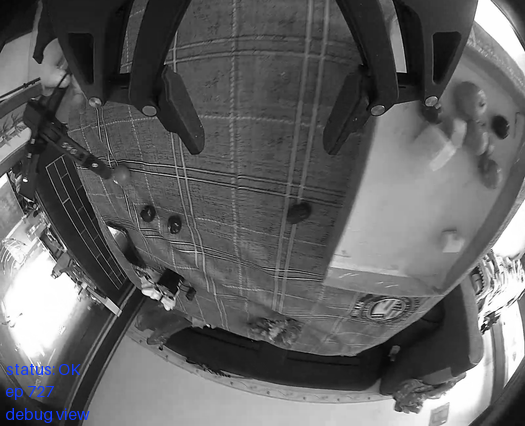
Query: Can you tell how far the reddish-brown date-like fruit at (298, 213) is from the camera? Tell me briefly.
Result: About 0.230 m.
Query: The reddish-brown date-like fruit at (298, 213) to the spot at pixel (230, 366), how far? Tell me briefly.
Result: 1.470 m or so.
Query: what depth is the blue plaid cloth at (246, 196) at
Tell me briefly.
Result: It's 0.252 m away.
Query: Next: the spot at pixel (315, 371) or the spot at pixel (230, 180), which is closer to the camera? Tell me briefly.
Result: The spot at pixel (230, 180) is the nearer one.
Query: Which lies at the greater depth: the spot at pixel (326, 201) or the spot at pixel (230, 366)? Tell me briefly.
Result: The more distant is the spot at pixel (230, 366).
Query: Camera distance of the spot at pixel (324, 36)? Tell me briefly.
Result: I'd say 0.123 m.
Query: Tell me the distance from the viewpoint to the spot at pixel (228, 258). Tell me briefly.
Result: It's about 0.344 m away.
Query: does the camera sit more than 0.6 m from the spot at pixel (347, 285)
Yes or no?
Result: No
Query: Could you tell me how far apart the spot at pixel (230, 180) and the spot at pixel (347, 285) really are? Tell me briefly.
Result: They're about 0.213 m apart.
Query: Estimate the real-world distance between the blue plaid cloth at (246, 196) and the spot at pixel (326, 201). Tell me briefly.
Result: I'd say 0.098 m.
